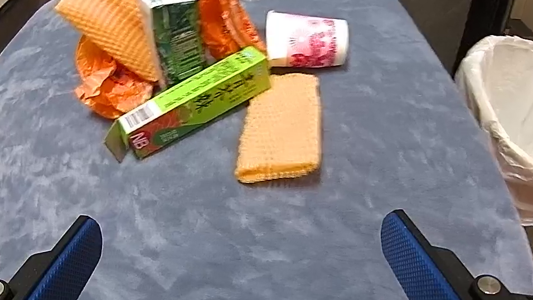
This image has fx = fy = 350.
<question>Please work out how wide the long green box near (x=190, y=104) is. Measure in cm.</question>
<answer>roughly 4.5 cm</answer>
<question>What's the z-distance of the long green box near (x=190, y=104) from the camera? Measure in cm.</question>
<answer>I'd say 30.3 cm.</answer>
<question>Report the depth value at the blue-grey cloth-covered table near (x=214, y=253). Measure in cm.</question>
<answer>That's 24.0 cm.</answer>
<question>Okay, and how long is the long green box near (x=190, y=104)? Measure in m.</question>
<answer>Around 0.168 m long.</answer>
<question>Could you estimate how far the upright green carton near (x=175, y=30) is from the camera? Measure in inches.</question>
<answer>I'd estimate 11.3 in.</answer>
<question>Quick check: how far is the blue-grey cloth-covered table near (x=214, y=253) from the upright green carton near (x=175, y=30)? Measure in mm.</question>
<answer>I'd say 185 mm.</answer>
